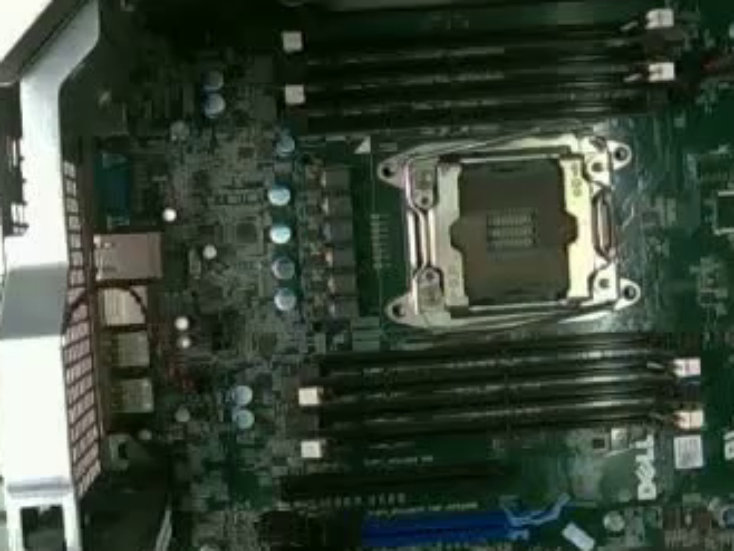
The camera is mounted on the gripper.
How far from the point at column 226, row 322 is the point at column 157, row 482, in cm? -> That's roughly 6.8 cm.
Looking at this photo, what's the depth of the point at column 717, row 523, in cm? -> Somewhere near 37.9 cm.
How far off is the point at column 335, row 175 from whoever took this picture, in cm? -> It's about 35.0 cm away.
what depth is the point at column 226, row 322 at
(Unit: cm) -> Somewhere near 35.1 cm.
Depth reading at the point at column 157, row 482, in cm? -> I'd say 33.5 cm.
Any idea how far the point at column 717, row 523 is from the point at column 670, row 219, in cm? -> It comes to 12.7 cm.
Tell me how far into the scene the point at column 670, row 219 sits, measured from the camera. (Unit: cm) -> The camera is 37.3 cm from the point at column 670, row 219.
